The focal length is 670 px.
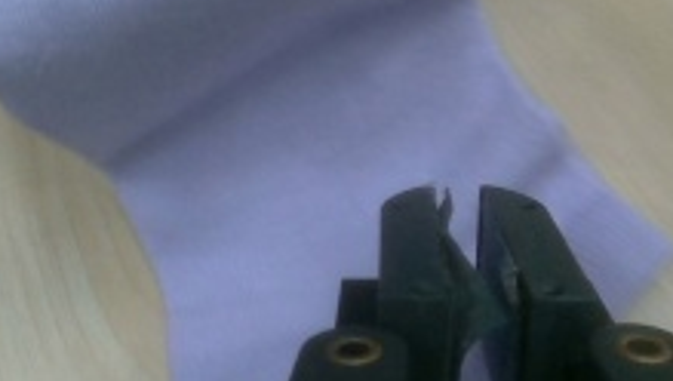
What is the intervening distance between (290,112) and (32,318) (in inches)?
2.59

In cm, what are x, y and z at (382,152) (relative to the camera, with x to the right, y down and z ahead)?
(0.9, -0.7, 12.4)

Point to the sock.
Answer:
(253, 13)

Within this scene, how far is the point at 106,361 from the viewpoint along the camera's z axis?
133 mm

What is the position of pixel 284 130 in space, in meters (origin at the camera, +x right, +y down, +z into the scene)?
(-0.010, -0.012, 0.132)

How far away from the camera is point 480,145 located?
0.125 metres

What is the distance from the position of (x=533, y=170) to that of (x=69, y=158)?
10.0 cm

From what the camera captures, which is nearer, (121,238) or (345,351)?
(345,351)

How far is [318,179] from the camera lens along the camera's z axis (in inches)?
4.91

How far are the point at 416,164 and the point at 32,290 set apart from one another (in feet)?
0.270

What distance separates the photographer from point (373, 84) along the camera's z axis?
13.0 centimetres

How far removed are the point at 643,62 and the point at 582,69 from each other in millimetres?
14

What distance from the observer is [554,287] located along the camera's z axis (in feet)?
0.229

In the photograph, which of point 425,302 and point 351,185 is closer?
point 425,302

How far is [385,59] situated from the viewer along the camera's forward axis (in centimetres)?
13.4

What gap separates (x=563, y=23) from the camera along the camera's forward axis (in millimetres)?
151

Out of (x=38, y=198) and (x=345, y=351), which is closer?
(x=345, y=351)

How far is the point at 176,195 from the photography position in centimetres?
14.1
